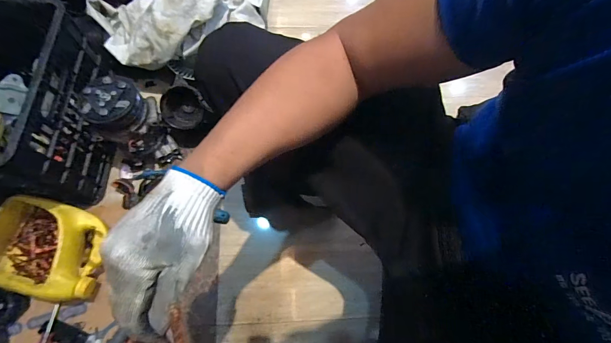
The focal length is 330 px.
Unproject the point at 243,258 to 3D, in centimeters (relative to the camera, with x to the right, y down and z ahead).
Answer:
(-14.4, 20.1, 75.7)

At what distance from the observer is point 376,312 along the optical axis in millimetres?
725

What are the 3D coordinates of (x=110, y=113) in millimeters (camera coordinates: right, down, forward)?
(-382, -114, 641)

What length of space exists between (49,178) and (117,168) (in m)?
0.176

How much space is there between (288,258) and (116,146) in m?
0.482

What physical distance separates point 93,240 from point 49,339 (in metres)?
0.211

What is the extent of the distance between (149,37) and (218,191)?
0.608 m

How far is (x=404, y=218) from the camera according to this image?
44.6 centimetres

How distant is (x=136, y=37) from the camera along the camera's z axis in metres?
0.750

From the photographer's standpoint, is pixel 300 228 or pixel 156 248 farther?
pixel 300 228

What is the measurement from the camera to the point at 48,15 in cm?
65.2

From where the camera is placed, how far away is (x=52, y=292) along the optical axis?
62.0cm

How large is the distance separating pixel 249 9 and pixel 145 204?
664 mm

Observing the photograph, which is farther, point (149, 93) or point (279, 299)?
point (149, 93)

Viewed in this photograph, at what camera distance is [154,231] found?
26.3cm

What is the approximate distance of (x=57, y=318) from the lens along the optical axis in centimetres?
68.4

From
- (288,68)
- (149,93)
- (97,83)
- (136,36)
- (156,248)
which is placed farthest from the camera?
(149,93)

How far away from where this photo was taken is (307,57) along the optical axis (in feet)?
1.095

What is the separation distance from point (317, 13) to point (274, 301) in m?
0.833

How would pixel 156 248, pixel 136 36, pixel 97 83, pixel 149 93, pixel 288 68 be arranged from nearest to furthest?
pixel 156 248
pixel 288 68
pixel 97 83
pixel 136 36
pixel 149 93

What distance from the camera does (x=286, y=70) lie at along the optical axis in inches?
13.08

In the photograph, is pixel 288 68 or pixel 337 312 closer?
pixel 288 68

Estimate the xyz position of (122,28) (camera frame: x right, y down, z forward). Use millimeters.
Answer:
(-458, -356, 816)
